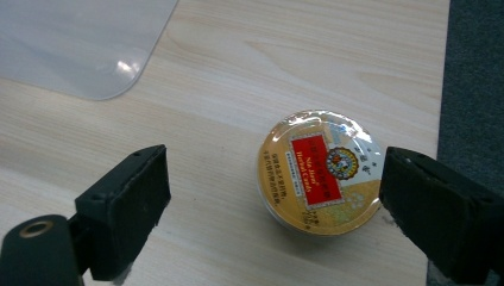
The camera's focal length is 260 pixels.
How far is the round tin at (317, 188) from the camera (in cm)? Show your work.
Real size ≈ 6.9 cm
Opposite edges: (314, 234), (324, 111)
Size in the image = √((324 - 314)² + (234 - 111)²) = 123 px
Distance from the camera = focal length × real size / size in the image = 260 × 6.9 / 123 = 14.6 cm
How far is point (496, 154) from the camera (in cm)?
76.4
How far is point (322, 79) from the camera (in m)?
0.19
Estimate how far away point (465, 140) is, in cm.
78.4
